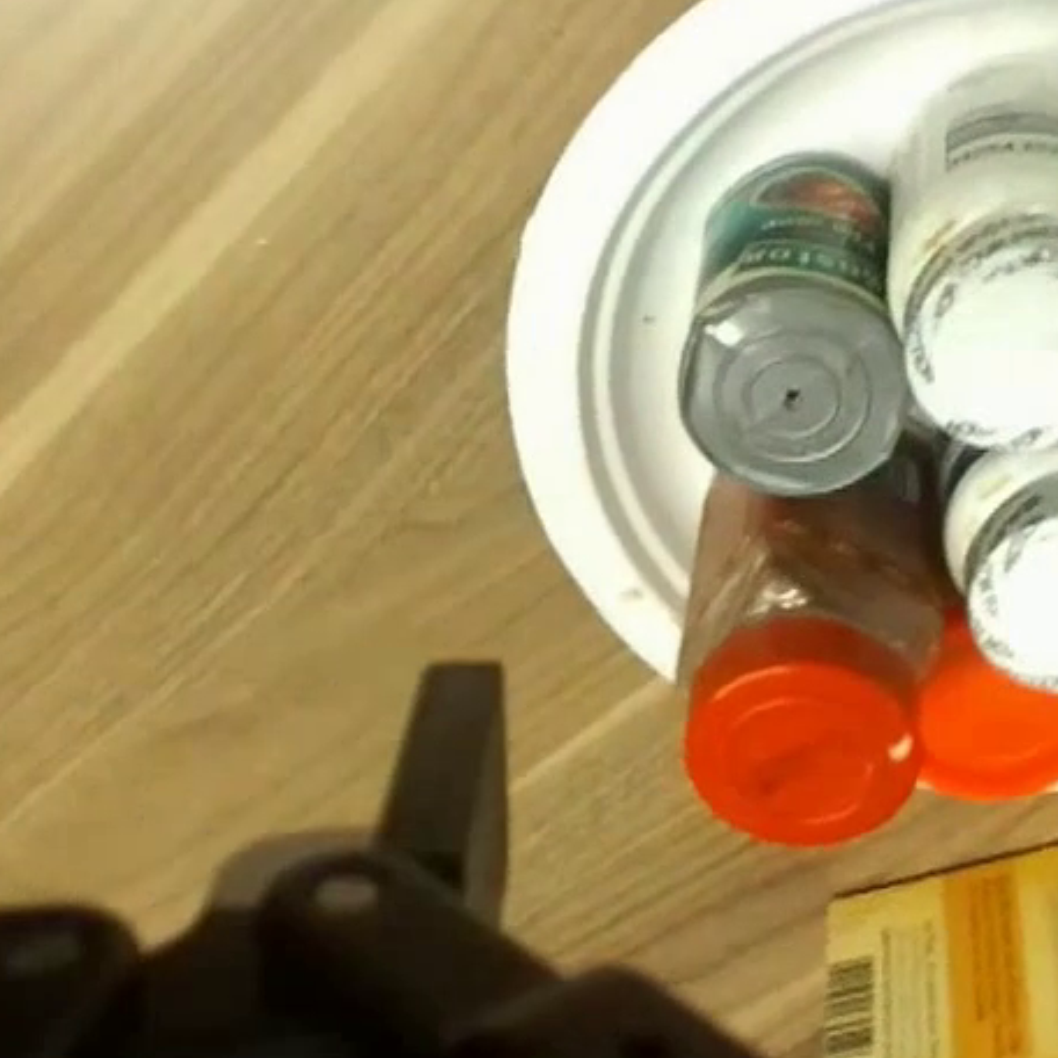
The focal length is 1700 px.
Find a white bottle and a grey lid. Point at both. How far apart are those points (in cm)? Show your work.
White bottle: at (1015, 240), depth ~ 28.8 cm
Grey lid: at (796, 367), depth ~ 31.1 cm
Offset across the image ~ 4.0 cm
Depth offset = 31.1 - 28.8 = 2.3 cm
Total distance = sqrt(offset across the image**2 + depth offset**2) = sqrt(4.0**2 + 2.3**2) = 4.6 cm
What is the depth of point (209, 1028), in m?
0.11
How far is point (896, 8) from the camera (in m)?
0.33
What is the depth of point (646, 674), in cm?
44.4
